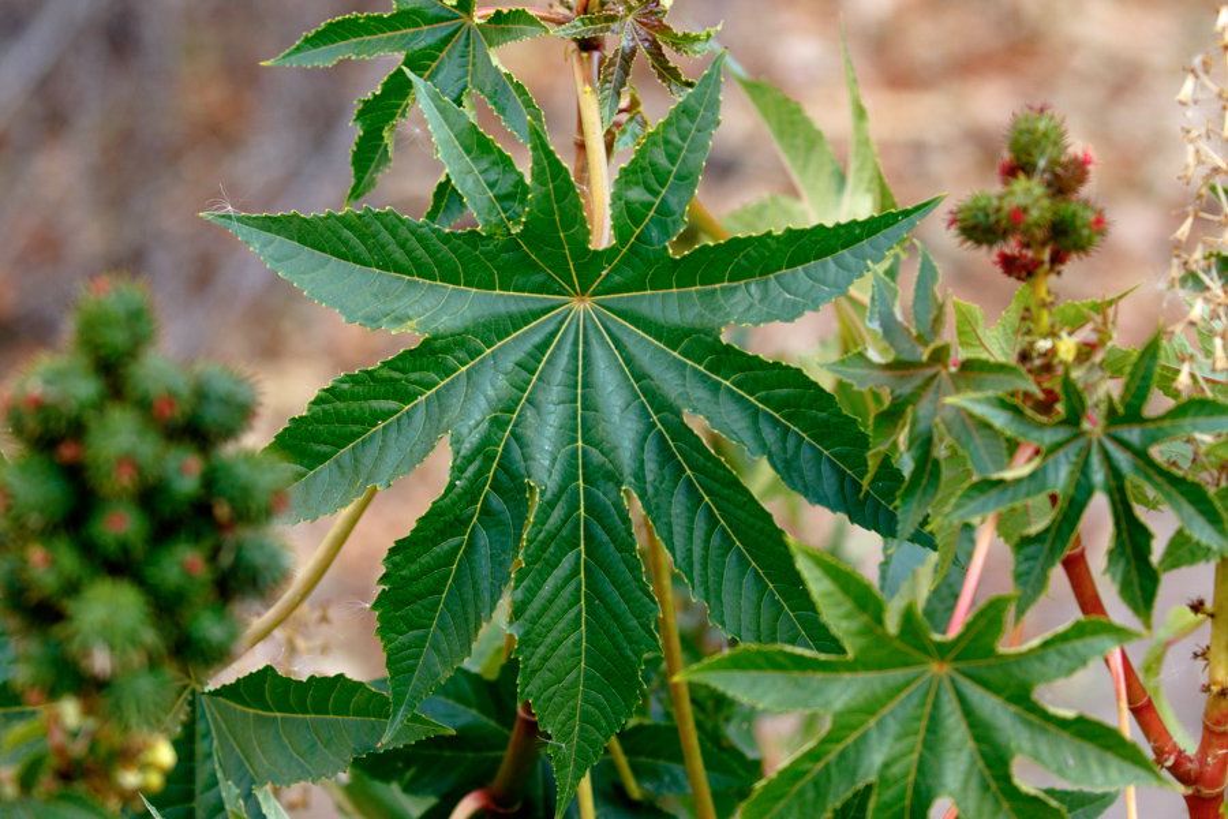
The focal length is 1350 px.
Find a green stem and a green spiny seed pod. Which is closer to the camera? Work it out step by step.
Green stem: pixel (594, 149), depth ≈ 62.8 cm
Green spiny seed pod: pixel (111, 628), depth ≈ 40.9 cm
Depths: 40.9 < 62.8
Closer: green spiny seed pod
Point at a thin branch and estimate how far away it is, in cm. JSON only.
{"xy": [1133, 683], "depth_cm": 56.7}
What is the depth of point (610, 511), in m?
0.586
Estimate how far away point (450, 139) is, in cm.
57.7
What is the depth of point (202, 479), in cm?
43.7
